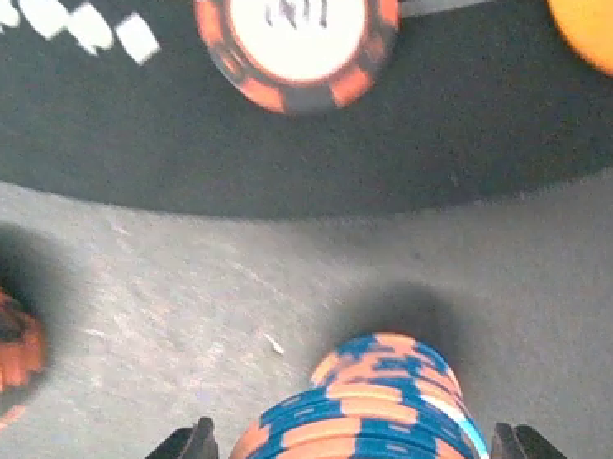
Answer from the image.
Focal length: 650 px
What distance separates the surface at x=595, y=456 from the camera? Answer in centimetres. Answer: The surface at x=595, y=456 sits about 16.8 cm away.
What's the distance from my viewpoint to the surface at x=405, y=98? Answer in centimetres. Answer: About 14.7 cm from the camera.
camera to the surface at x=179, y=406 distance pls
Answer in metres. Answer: I'd say 0.171 m.
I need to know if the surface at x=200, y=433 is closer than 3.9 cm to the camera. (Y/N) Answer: N
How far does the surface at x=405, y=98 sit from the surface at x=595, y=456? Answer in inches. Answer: Approximately 4.3 in.
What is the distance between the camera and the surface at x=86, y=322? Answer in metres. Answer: About 0.166 m from the camera.
